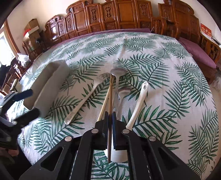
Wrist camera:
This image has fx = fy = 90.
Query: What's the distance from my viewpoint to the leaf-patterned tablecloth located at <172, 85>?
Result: 175mm
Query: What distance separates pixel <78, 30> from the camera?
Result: 1026mm
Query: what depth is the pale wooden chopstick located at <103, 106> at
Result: 180mm
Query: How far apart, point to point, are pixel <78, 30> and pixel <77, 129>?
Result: 1466mm
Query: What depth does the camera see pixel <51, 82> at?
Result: 201mm
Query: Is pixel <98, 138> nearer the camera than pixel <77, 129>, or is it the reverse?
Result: pixel <98, 138>
